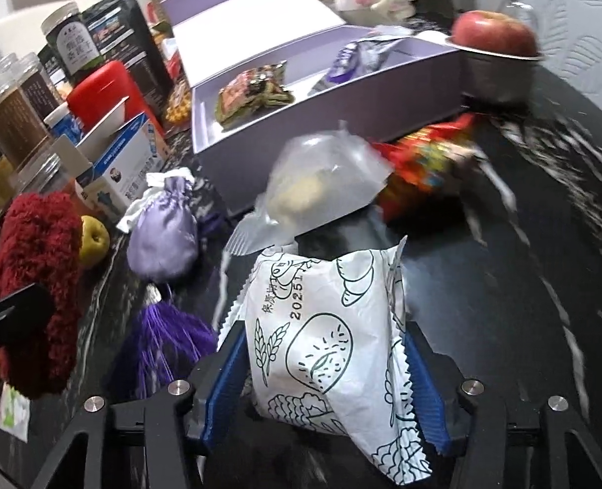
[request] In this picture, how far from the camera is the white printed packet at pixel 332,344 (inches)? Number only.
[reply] 3.5
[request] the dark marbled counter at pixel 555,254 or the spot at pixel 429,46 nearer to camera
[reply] dark marbled counter at pixel 555,254
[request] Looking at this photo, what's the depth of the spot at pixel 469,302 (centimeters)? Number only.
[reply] 12.6
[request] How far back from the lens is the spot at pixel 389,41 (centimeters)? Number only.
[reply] 24.4
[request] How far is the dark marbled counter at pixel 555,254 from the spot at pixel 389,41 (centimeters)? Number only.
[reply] 24.6
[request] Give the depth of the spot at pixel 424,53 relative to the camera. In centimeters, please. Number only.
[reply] 22.8
